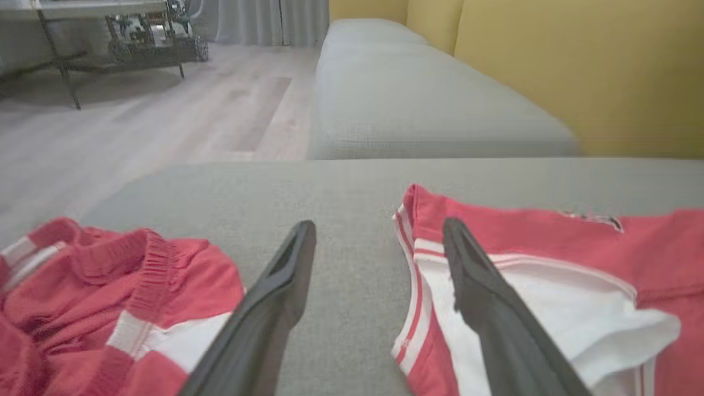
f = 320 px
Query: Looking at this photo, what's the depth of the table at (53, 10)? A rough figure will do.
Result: 1.48 m
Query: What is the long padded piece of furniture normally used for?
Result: Sitting or lounging
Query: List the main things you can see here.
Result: Clothes, sofa, table, floor, curtain, gripper fingers
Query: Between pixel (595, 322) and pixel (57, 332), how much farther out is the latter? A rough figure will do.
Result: 0.03 m
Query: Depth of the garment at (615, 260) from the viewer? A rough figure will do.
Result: 0.22 m
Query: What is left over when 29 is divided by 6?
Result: The remainder is 5.
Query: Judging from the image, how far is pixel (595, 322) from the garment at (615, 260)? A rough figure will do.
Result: 0.08 m
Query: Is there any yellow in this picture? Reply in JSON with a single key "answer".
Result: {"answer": "yes"}
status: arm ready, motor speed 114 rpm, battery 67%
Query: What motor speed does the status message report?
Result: The motor speed is reported as 114 rpm.
